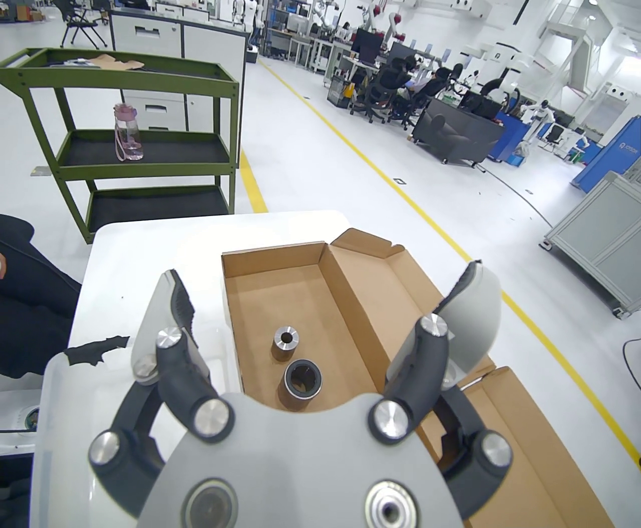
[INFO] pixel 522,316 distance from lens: 1.423 metres
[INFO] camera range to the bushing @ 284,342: 0.375 metres
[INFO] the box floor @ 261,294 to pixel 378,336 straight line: 0.227 metres
